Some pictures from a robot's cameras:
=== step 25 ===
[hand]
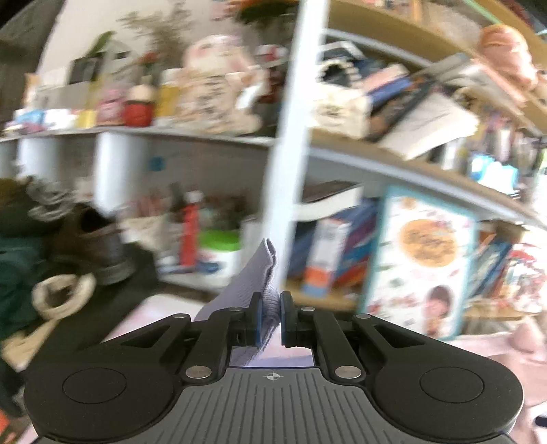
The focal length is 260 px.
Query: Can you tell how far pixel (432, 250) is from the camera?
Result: 43.6 centimeters
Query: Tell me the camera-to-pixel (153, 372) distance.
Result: 5.5 centimeters
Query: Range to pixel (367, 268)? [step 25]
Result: 50.3 centimeters
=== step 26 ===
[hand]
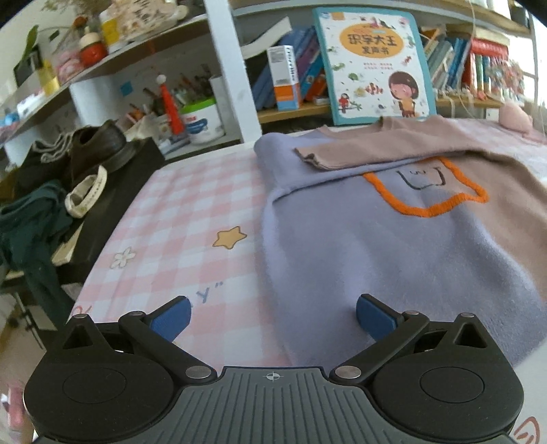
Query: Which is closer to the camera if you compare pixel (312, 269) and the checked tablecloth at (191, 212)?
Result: pixel (312, 269)
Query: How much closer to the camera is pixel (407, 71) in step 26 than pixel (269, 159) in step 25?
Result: 25.8 centimeters
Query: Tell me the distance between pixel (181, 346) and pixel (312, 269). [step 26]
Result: 11.8 centimeters
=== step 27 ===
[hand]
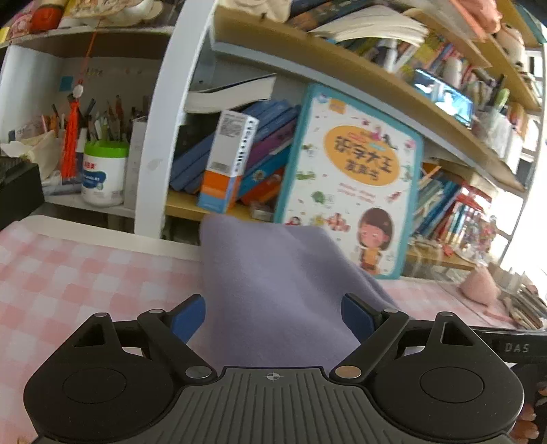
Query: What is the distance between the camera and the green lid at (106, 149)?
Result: 32.2 centimeters
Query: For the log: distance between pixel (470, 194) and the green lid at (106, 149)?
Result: 84.6 centimeters
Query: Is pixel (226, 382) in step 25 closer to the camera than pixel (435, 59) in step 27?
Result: yes
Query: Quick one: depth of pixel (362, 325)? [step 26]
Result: 13.6 centimeters
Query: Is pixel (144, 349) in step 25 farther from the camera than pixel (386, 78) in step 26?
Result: no
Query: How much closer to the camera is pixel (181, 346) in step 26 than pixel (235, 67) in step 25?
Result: 16.4 centimeters
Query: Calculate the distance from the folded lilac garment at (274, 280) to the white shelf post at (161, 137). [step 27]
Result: 22.4 centimeters
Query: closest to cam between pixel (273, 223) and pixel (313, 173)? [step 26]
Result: pixel (273, 223)
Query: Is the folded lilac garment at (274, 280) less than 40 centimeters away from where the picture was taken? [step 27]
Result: yes
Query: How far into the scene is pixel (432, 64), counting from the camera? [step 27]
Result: 37.6 centimeters
